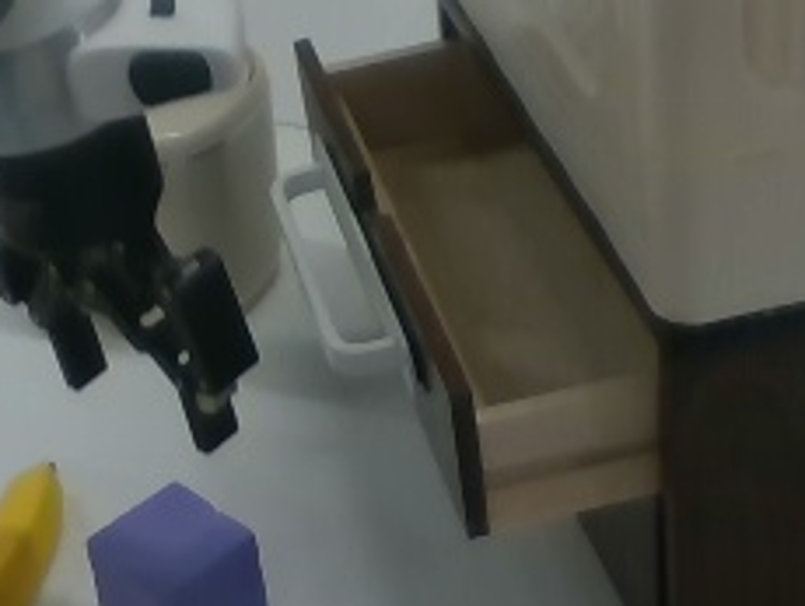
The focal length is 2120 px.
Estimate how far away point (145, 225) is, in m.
0.884
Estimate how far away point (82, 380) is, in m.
0.997
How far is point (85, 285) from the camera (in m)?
0.903
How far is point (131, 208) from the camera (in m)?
0.876
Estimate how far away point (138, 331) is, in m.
0.900
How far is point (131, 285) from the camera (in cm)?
89.3
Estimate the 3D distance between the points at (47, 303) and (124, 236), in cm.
8.2
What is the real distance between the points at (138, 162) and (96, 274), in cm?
5.7
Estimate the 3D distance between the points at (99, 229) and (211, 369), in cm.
7.5
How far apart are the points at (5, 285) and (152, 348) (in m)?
0.108
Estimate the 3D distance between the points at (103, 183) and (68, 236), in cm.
2.7
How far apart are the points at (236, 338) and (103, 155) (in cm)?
9.8
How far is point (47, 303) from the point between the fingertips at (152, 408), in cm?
7.1
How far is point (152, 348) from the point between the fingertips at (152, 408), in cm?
7.7
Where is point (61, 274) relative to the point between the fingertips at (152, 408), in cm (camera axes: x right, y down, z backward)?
-3.8, -6.2, 5.0
